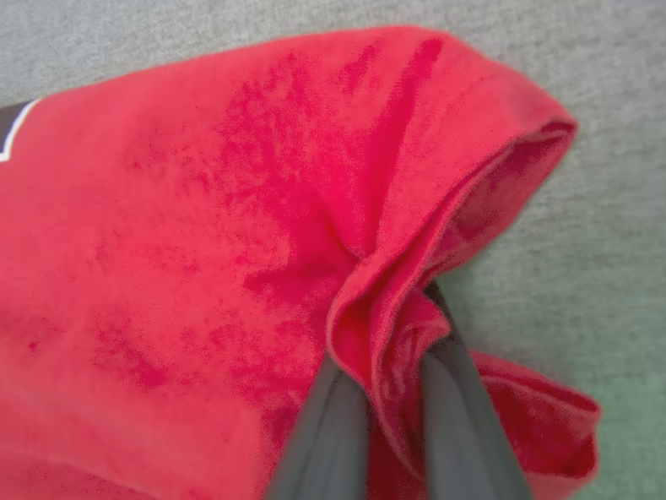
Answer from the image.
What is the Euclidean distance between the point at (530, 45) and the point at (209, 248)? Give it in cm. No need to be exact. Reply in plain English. The actual distance between the point at (530, 45) and the point at (209, 248) is close to 9 centimeters.
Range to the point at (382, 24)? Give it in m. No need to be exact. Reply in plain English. The point at (382, 24) sits 0.10 meters from the camera.
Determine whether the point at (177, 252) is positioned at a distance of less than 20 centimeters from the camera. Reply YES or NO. YES
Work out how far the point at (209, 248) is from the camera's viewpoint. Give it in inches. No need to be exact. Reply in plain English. The distance from the camera to the point at (209, 248) is 4 inches.
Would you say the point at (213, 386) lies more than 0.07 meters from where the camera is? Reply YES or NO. YES
